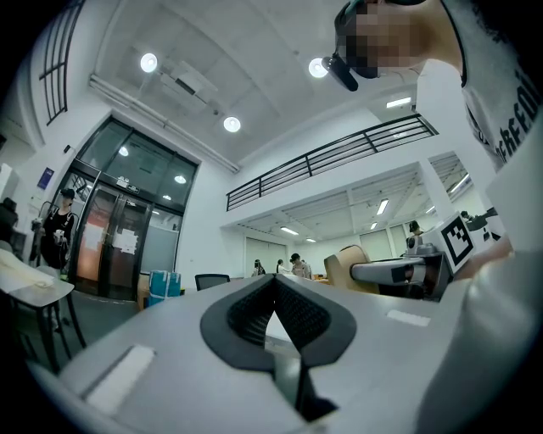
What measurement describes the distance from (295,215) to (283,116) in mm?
3166

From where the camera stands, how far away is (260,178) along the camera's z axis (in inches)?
145.42

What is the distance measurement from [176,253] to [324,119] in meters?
5.631

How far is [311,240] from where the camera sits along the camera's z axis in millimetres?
5957

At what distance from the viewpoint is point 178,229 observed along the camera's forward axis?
3.085 meters

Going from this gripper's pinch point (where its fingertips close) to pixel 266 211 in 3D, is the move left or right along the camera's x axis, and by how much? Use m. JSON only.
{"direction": "left", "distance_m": 0.160}

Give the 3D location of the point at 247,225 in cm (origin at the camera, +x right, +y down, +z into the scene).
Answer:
(-95.3, 43.9, 465.2)

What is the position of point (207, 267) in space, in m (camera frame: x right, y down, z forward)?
(-1.839, 1.524, 3.201)

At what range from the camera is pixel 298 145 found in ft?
11.202

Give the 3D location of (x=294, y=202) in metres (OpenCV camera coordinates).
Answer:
(0.462, -0.236, 2.701)

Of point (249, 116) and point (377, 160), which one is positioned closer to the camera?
point (377, 160)

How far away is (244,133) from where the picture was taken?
3.963 meters

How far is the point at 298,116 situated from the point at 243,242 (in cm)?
466.0

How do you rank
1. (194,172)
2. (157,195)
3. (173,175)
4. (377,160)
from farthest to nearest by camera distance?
1. (194,172)
2. (173,175)
3. (157,195)
4. (377,160)

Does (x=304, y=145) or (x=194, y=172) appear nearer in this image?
(x=304, y=145)

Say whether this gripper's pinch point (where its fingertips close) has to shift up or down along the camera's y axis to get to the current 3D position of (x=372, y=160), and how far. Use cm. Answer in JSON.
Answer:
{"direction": "up", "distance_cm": 103.6}

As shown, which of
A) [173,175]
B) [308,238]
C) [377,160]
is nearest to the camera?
[377,160]

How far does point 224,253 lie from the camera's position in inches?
148.79

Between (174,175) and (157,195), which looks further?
(174,175)

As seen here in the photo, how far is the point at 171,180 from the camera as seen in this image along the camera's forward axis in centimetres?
316.4

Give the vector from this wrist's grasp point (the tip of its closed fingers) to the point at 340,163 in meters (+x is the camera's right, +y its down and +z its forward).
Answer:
(1.467, -1.151, 2.405)

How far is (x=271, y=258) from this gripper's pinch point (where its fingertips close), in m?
5.814

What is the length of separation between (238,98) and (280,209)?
3.510 meters

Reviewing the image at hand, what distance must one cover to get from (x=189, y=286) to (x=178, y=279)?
109.0 cm

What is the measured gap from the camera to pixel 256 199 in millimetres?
3298

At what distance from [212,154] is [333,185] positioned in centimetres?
391.5

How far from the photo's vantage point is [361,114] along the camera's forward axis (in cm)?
249.0
